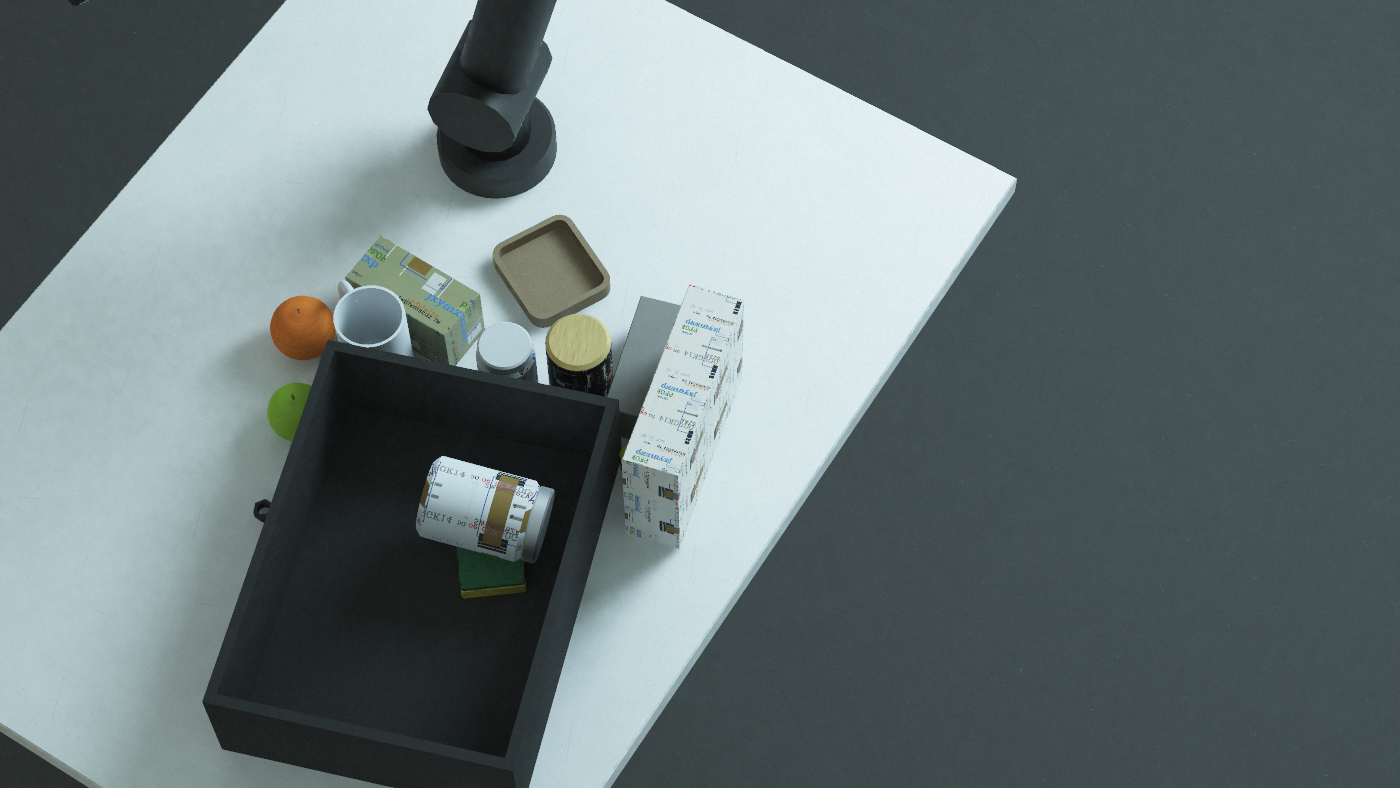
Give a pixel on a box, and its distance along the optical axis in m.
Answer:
(425, 300), 2.817 m

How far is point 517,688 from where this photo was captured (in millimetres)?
2688

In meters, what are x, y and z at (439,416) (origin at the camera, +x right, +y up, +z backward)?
(-0.267, -0.023, -2.810)

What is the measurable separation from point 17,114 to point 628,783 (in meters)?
1.413

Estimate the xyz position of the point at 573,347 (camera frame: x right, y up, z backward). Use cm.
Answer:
(-12.6, 4.6, -273.6)

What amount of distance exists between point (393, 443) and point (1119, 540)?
1315mm

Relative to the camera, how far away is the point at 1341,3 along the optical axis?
4.213m

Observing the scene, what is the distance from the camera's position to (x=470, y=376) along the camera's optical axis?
272.2 cm

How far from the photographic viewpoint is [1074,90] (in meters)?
4.136

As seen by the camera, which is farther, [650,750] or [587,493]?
[650,750]

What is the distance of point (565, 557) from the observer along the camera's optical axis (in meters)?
2.627

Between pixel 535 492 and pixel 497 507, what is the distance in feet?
0.140

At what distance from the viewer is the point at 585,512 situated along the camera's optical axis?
2650 mm

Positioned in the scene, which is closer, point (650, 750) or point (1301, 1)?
point (650, 750)

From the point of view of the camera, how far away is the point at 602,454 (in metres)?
2.680

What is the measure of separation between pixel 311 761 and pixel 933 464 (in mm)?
1412

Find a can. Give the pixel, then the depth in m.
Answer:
(580, 354), 2.732 m

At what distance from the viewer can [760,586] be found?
374.1 centimetres

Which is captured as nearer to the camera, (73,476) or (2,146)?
(73,476)
